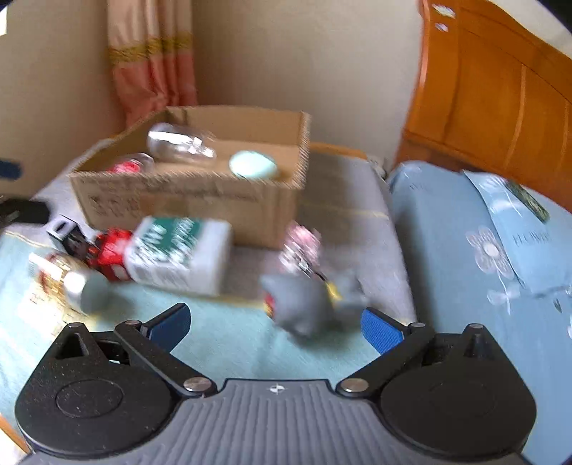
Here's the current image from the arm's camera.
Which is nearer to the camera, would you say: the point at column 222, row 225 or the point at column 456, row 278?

the point at column 222, row 225

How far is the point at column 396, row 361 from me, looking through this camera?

approximately 2.6 inches

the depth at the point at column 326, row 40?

approximately 26.7 inches

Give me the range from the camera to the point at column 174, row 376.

approximately 2.4 inches

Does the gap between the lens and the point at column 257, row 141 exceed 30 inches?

no

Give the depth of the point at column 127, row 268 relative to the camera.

approximately 8.2 inches

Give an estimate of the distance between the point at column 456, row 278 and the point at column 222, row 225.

approximately 16.3 inches

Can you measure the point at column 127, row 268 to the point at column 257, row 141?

approximately 12.4 inches

